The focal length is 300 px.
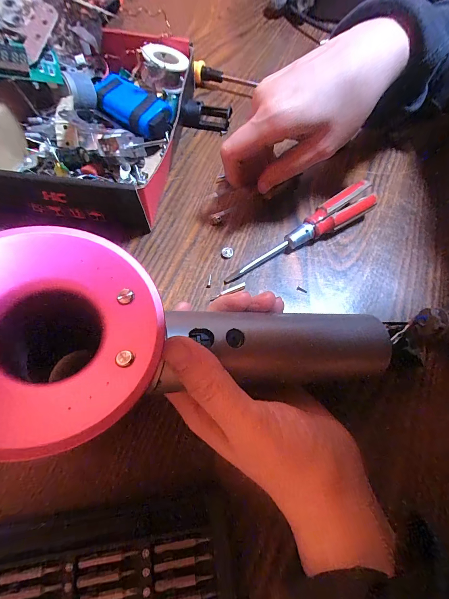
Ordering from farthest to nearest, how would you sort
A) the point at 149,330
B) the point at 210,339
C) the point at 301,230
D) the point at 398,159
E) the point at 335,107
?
the point at 398,159 > the point at 301,230 > the point at 335,107 > the point at 210,339 > the point at 149,330

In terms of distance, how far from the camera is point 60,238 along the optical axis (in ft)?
0.370

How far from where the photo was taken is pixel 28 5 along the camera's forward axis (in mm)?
237

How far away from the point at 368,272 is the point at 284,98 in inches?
5.39

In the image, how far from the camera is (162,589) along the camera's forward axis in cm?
13.6

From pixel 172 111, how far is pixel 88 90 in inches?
2.97

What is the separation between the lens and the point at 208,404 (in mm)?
117

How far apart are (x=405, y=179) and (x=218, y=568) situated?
32.6 cm

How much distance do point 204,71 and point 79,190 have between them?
0.216 metres

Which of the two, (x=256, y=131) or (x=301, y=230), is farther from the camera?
(x=301, y=230)

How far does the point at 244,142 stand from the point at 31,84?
0.587ft

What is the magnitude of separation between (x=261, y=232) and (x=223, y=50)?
27.1cm

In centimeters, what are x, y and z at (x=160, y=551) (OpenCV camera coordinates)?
(-3.0, 12.0, 14.3)

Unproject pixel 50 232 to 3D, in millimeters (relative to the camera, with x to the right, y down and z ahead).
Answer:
(-65, -25, 112)

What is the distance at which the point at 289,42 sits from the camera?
15.12 inches

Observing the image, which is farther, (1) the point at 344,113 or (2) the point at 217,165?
(2) the point at 217,165

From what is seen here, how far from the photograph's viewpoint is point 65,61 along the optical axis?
251 millimetres

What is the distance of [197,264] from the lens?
0.233 meters

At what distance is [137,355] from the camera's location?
105mm

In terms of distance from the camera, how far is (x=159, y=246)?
238mm

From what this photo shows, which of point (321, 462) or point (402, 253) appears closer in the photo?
point (321, 462)

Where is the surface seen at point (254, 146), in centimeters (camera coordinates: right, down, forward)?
(2.0, -10.2, 19.9)

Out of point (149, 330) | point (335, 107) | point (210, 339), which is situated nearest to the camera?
point (149, 330)
